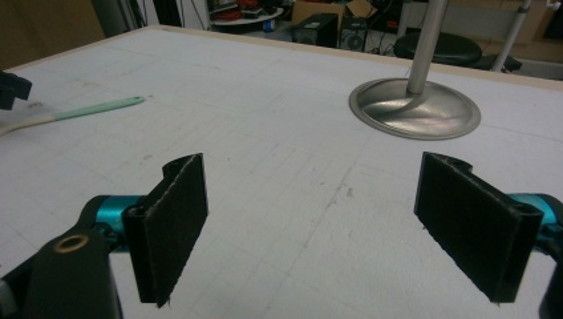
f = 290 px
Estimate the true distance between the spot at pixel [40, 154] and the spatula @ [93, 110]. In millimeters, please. Approximately 88 millimeters.
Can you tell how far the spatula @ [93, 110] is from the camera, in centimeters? Approximately 36.6 centimeters.
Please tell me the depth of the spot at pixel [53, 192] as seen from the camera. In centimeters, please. Approximately 25.5 centimeters.
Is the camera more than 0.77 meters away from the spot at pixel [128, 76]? No.
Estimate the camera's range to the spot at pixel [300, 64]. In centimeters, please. Approximately 46.4 centimeters.
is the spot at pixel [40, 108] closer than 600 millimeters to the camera Yes.
